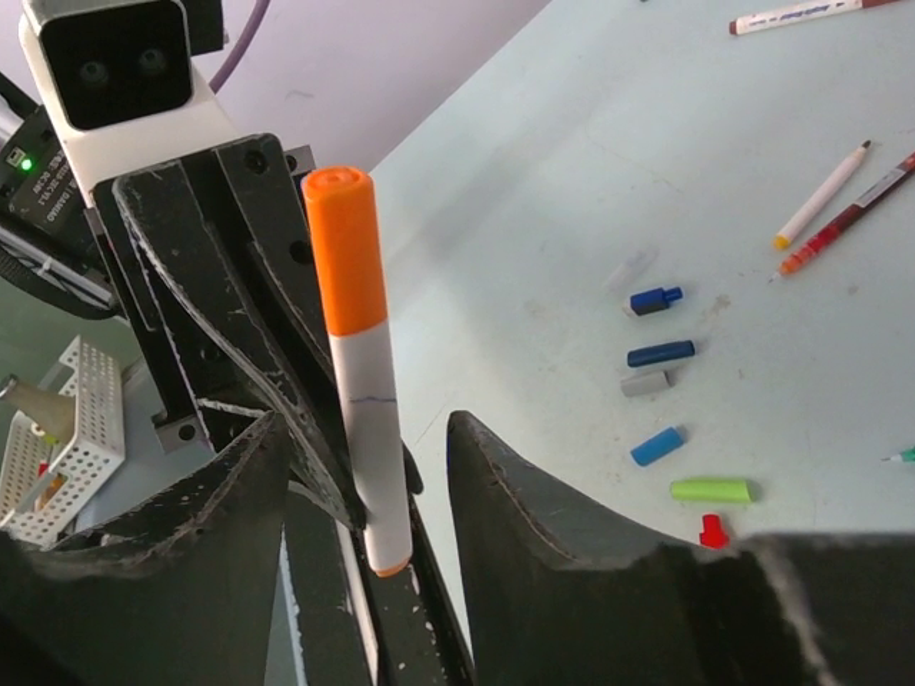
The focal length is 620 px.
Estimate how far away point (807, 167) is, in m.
0.417
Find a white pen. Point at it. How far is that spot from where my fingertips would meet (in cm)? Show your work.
Where the fingertips would meet: pixel (366, 417), depth ≈ 14.9 cm
White pen: pixel (842, 175), depth ≈ 39.1 cm
Forward = object depth − fingertip depth = 39.1 − 14.9 = 24.2 cm
Right of the fingertips ≈ 30.5 cm
Down from the fingertips ≈ -12.6 cm
Straight-line distance = √(forward² + right² + down²) = √(24.2² + 30.5² + (-12.6)²) = 40.9 cm
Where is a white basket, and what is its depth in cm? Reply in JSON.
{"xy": [89, 458], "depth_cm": 84.9}
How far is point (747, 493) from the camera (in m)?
0.336
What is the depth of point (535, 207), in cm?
57.9
